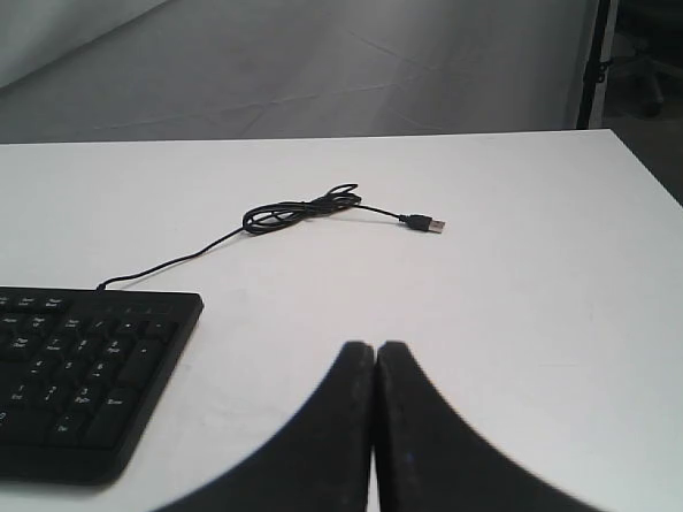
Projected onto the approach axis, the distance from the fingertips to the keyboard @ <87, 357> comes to 8.1 in.
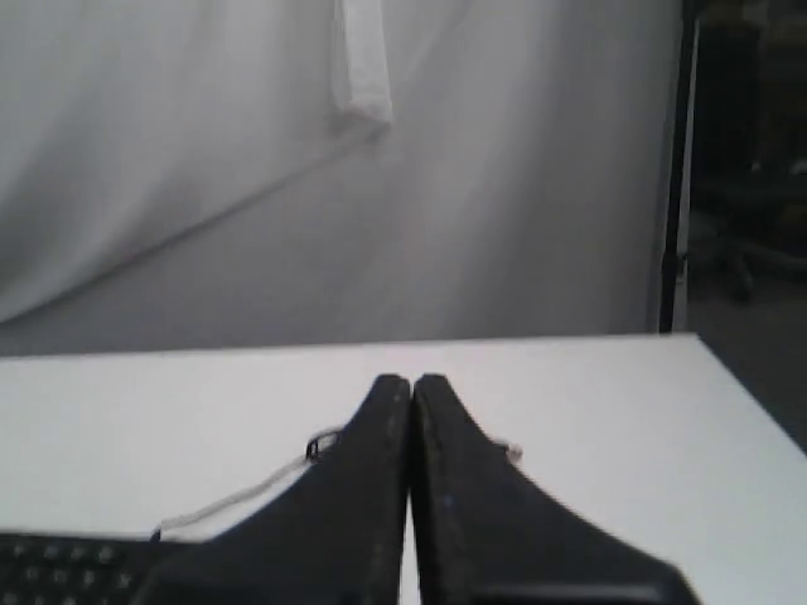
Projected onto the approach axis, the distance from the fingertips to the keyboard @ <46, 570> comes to 7.9 in.
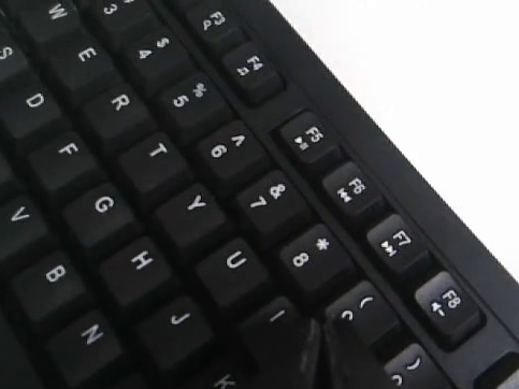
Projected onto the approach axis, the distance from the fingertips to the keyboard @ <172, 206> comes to 1.2 in.
